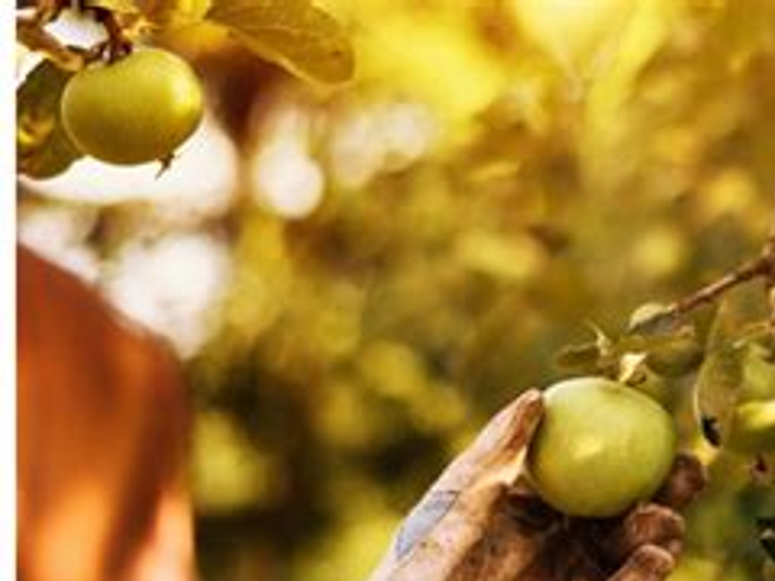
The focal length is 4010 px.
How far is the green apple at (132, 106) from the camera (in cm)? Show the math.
Opposite edges: (59, 106), (206, 106)
Real size ≈ 6.0 cm
Apparent size = 206 − 59 = 147 px
Depth = focal length × real size ÷ apparent size = 4010 × 6.0 ÷ 147 = 163.7 cm
